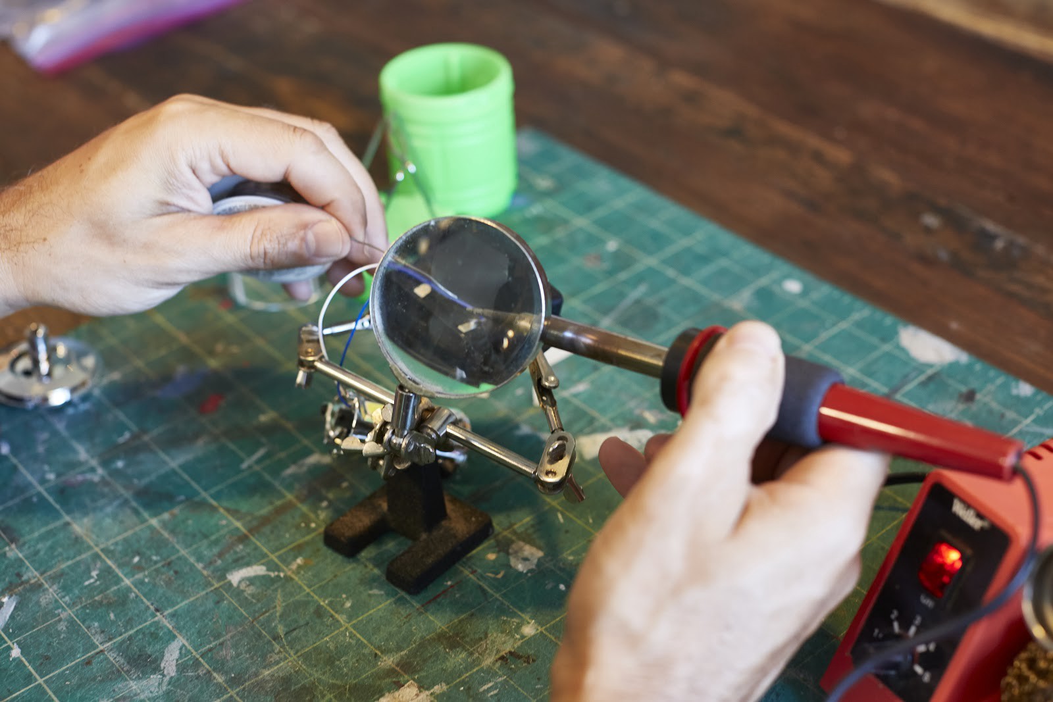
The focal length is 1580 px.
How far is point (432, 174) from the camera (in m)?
0.782
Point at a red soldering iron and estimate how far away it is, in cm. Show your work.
Pixel: (803, 400)
Edge pixels: (545, 328), (1017, 459)
Apparent size = sqrt((1017 - 545)^2 + (459 - 328)^2) = 490 px
Actual size ≈ 15.1 cm
Distance from the camera = focal length * actual size / apparent size = 1580 * 15.1 / 490 = 48.7 cm
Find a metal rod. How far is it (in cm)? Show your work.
Pixel: (452, 431)
Edge pixels: (315, 361), (534, 470)
Apparent size = sqrt((534 - 315)^2 + (470 - 361)^2) = 245 px
Actual size ≈ 8.8 cm
Distance from the camera = focal length * actual size / apparent size = 1580 * 8.8 / 245 = 56.8 cm
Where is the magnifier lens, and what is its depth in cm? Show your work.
Pixel: (458, 305)
Edge pixels: (426, 394), (487, 221)
Apparent size = sqrt((487 - 426)^2 + (394 - 221)^2) = 183 px
Actual size ≈ 6.4 cm
Distance from the camera = focal length * actual size / apparent size = 1580 * 6.4 / 183 = 55.3 cm
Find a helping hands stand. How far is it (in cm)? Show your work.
Pixel: (420, 470)
Edge pixels: (296, 383), (582, 499)
Apparent size = sqrt((582 - 296)^2 + (499 - 383)^2) = 309 px
Actual size ≈ 11.7 cm
Distance from the camera = focal length * actual size / apparent size = 1580 * 11.7 / 309 = 59.8 cm
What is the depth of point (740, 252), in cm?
78.0
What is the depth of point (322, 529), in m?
0.629
